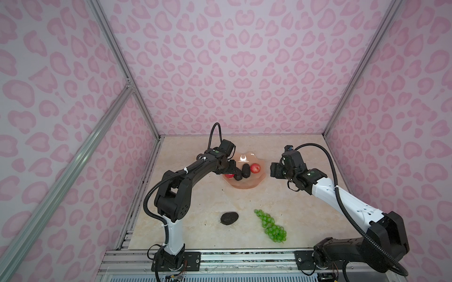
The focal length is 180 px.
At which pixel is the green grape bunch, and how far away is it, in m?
(277, 233), 0.786 m
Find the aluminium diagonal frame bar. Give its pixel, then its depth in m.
(55, 194), 0.528 m
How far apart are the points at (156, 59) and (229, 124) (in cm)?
55.8
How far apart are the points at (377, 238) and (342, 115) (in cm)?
87.3
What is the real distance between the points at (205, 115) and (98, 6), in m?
0.67
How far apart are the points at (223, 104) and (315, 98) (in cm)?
55.5
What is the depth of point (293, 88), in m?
1.00
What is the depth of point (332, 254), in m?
0.61
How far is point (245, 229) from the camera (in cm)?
83.6
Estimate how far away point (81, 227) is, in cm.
66.1
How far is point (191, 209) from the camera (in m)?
0.91
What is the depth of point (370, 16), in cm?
75.0
